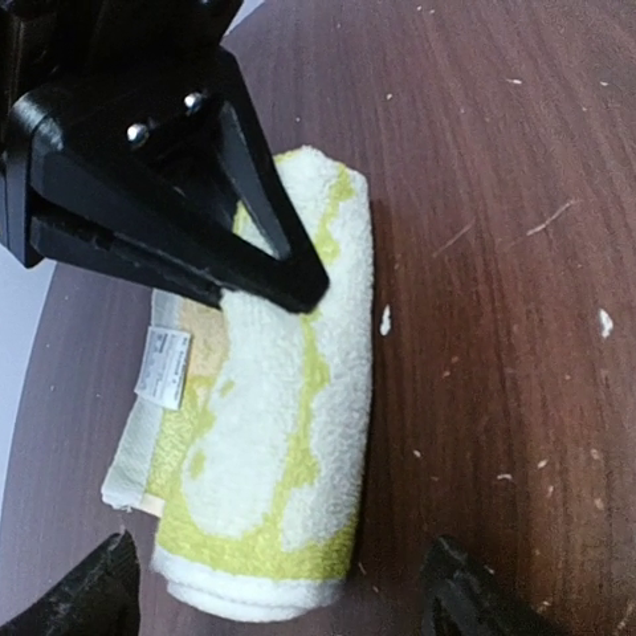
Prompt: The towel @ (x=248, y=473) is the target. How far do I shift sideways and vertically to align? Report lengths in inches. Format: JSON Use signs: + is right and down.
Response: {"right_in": -0.3, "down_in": -0.8}

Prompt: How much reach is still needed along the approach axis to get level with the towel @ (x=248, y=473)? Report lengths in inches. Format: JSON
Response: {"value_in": 0.4}

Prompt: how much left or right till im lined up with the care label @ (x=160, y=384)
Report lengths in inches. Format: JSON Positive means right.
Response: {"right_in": -2.0}

